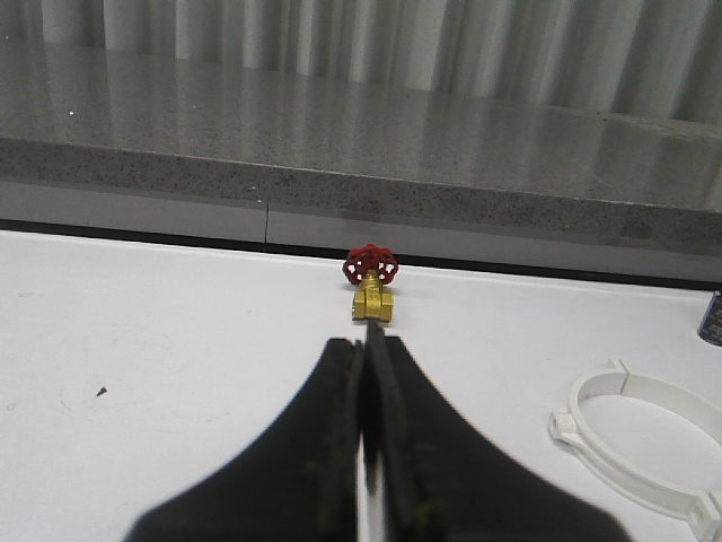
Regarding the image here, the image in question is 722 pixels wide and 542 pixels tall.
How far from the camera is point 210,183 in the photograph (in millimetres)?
548

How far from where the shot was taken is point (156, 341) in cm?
42.8

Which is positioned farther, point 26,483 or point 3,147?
point 3,147

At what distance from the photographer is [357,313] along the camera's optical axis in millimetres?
482

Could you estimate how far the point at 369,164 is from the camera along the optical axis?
23.11 inches

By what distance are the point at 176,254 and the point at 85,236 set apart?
0.338 feet

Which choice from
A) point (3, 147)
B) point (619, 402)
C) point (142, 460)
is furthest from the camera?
point (3, 147)

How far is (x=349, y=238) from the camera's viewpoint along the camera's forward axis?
59.5 centimetres

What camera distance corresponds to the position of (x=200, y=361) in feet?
1.351

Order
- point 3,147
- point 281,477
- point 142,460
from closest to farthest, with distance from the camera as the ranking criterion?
point 281,477
point 142,460
point 3,147

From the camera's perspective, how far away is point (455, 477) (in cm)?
6.8

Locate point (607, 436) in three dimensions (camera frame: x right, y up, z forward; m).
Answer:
(0.173, -0.134, 0.393)

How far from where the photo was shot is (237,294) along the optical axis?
50.6cm

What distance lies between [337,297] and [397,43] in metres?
0.739

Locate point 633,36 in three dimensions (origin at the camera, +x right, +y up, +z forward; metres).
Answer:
(0.531, 0.409, 1.092)

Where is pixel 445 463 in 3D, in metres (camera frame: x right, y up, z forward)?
(0.011, -0.028, 0.071)

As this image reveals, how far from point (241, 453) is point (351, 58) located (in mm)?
1099

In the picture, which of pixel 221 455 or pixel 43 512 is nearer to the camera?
pixel 43 512

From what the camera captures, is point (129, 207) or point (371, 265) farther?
point (129, 207)

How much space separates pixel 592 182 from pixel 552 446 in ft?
1.154

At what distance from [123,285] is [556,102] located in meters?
0.967

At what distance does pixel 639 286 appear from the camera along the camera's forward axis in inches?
24.39

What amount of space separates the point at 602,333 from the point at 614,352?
29 millimetres
